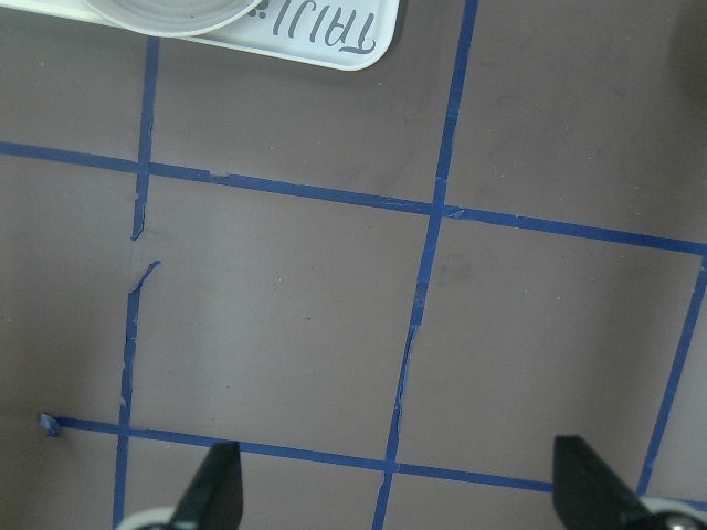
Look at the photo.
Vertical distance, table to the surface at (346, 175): 0.0 cm
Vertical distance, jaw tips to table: 28.1 cm
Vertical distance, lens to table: 42.7 cm
